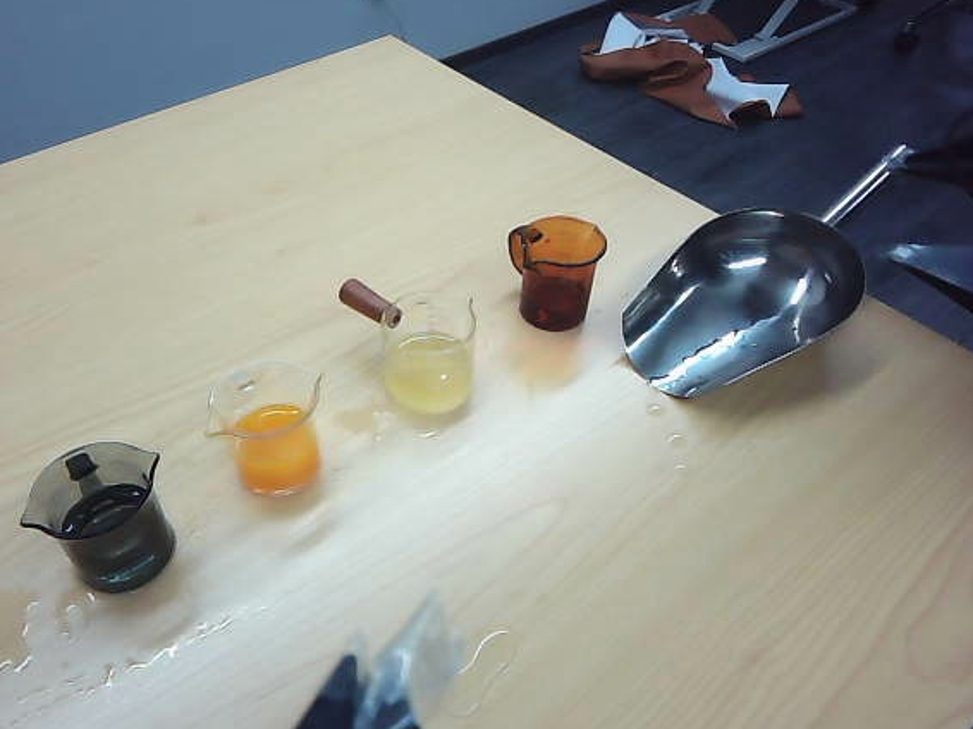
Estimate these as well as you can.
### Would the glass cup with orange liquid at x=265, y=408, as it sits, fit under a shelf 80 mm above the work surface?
Yes

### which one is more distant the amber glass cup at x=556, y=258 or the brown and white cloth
brown and white cloth

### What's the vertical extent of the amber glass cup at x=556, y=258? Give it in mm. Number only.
62

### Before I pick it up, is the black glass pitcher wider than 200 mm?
No

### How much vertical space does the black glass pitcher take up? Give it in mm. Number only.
60

